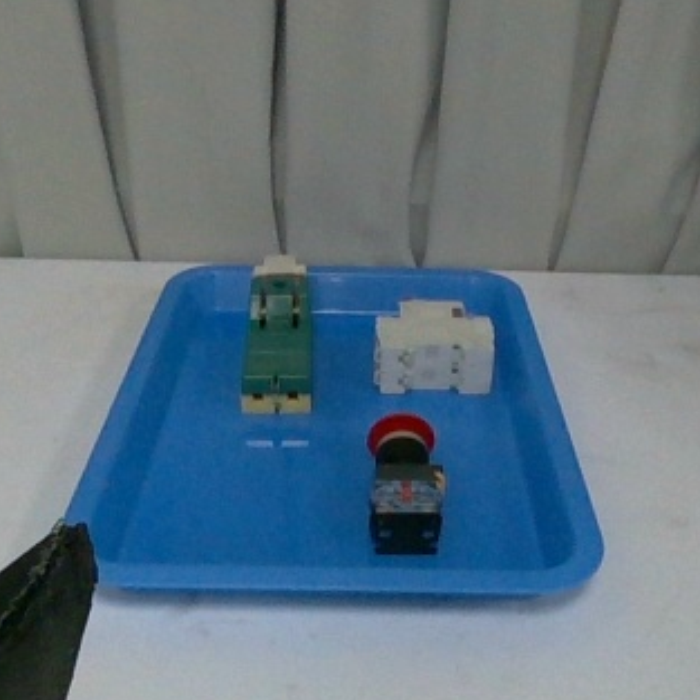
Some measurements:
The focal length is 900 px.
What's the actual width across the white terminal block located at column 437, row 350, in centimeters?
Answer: Approximately 7.5 centimeters
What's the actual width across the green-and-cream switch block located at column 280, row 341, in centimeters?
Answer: Approximately 4.2 centimeters
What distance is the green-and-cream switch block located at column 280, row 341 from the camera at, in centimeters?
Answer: Approximately 58.4 centimeters
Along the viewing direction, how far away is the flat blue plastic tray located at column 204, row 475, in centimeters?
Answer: Approximately 51.1 centimeters
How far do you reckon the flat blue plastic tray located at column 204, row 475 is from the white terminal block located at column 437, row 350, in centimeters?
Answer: Approximately 16.9 centimeters
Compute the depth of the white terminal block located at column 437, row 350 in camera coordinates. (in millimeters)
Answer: Approximately 575 millimeters
